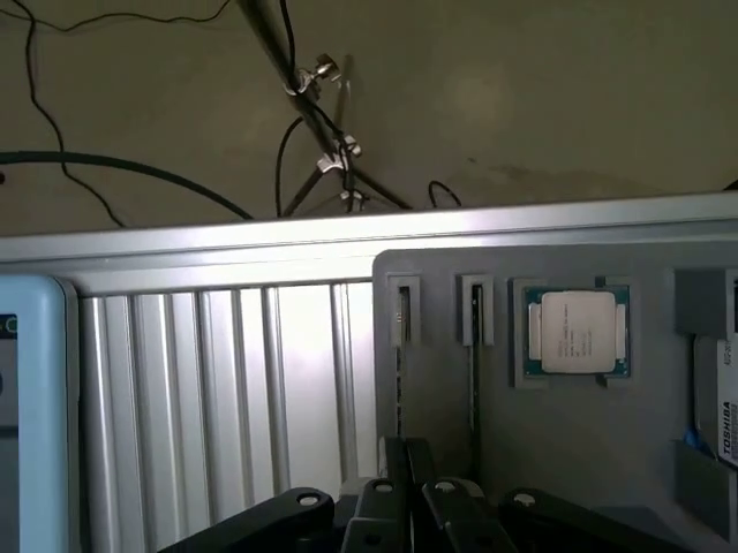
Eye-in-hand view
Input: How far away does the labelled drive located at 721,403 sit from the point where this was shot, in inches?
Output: Roughly 8.5in from the viewpoint.
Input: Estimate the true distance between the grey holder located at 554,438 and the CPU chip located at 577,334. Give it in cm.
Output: They're about 6.0cm apart.
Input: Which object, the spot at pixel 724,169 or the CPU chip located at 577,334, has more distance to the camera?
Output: the spot at pixel 724,169
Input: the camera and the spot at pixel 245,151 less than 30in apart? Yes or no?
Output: No.
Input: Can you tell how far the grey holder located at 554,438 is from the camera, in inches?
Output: The depth is 9.7in.
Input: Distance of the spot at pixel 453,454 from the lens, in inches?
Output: 9.8in, roughly.
